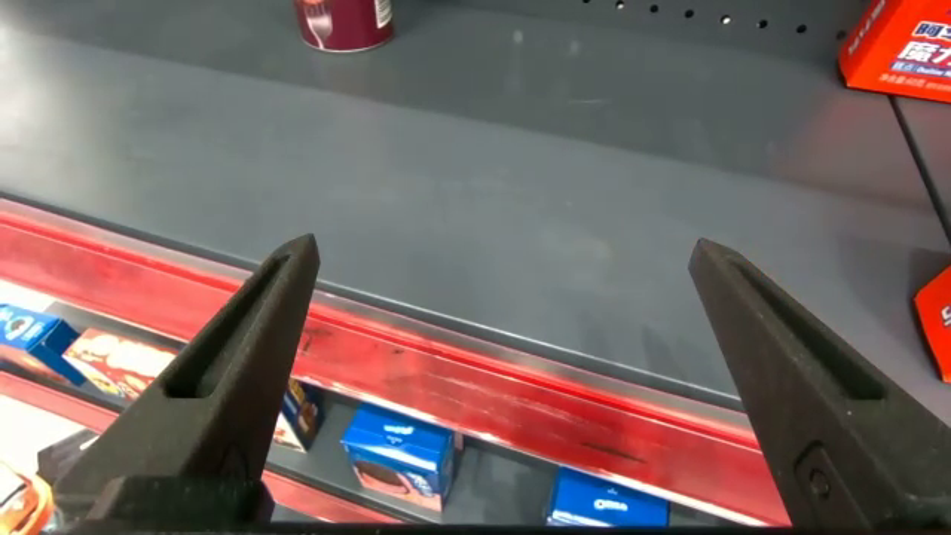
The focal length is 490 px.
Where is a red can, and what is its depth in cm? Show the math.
Pixel: (345, 24)
Edge pixels: (299, 26), (391, 26)
Size in pixels = 391 - 299 = 92 px
Physical size ≈ 6.2 cm
Depth = focal length · physical size / size in pixels = 490 · 6.2 / 92 = 33.0 cm
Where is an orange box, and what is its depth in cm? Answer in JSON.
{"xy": [896, 51], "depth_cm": 27.7}
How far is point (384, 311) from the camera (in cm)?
20.0
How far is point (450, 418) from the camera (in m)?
0.21
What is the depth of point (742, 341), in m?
0.10
